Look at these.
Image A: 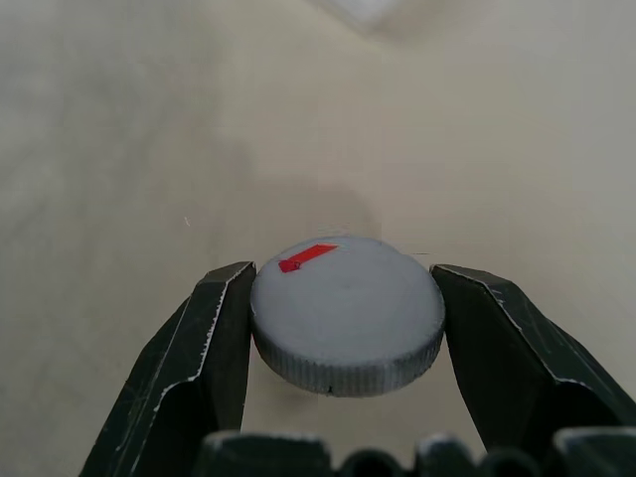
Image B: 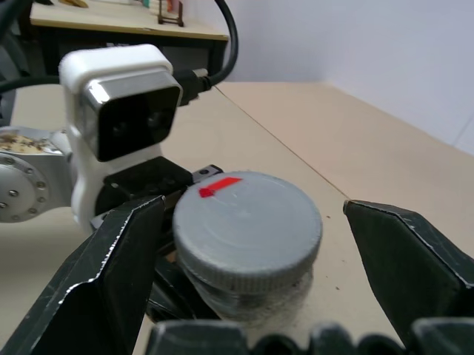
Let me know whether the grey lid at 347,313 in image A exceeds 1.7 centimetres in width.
yes
